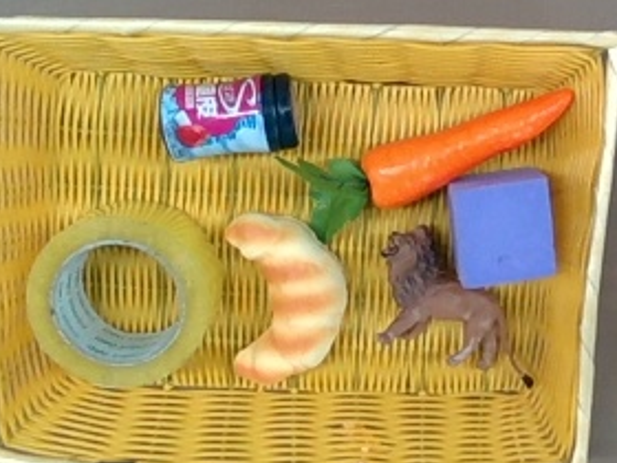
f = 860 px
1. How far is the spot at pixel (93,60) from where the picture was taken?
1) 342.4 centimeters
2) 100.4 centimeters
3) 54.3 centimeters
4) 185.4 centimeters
3)
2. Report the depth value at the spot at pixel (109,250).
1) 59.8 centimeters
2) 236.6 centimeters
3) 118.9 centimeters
1)
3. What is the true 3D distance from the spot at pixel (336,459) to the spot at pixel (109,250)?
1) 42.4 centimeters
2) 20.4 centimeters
2)
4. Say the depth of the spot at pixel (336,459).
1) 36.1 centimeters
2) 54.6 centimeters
2)
